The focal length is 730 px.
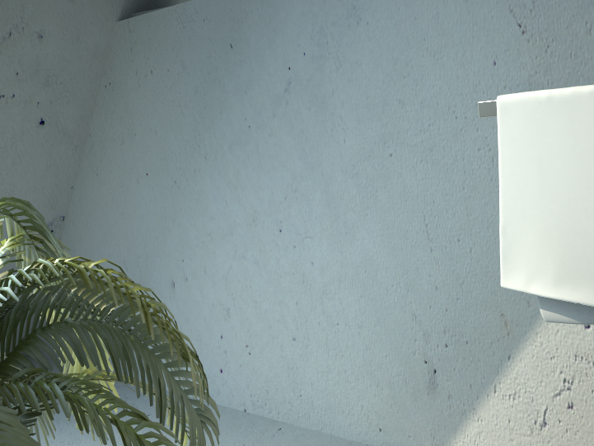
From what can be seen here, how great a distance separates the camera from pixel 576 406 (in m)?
1.56

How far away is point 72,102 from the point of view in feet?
7.67

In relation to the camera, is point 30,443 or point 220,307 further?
point 220,307

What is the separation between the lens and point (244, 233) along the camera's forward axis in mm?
2084

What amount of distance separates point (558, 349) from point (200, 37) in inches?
48.4

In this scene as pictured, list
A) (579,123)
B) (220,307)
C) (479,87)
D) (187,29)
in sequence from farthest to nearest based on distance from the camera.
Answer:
(220,307) → (187,29) → (479,87) → (579,123)

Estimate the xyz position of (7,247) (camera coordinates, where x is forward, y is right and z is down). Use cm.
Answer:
(145, -58, 5)

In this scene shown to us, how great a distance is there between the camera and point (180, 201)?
2235 mm

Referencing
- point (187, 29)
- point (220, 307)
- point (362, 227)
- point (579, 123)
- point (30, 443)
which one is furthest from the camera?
point (220, 307)

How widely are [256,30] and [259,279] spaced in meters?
0.69

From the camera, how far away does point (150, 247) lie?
238 cm

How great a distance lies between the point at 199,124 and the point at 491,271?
0.95 meters

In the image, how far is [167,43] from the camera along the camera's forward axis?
2.13 meters

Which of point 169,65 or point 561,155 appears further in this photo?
point 169,65

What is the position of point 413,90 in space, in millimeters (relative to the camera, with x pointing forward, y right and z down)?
(1641, 262, -298)

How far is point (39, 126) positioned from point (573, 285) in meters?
1.70

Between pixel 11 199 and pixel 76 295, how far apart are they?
0.88 ft

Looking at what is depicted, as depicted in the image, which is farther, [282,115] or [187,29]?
[187,29]

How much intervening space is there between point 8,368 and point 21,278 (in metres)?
0.16

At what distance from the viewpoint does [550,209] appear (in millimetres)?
1288

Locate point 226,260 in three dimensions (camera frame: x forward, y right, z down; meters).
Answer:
(2.16, -0.21, 0.11)

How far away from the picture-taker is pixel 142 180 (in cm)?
233

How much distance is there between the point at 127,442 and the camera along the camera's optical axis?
3.65 ft
